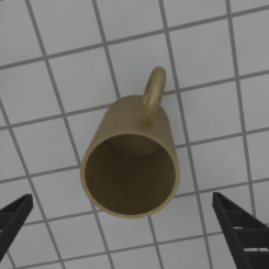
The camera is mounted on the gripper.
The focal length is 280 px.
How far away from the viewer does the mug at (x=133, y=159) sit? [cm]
27.6 centimetres

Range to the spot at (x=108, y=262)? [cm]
33.7 centimetres

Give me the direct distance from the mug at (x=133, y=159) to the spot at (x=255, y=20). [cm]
17.0 centimetres

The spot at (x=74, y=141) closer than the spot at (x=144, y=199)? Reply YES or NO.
NO

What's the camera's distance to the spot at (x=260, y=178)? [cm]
28.8 centimetres

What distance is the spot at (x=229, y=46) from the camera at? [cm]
24.2 centimetres

